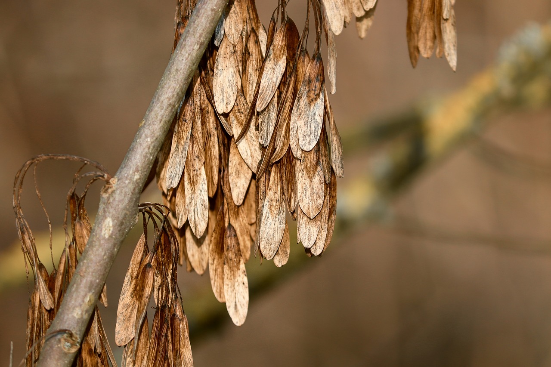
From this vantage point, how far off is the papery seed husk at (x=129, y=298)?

~22.5 centimetres

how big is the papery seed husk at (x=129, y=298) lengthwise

~3.7 centimetres

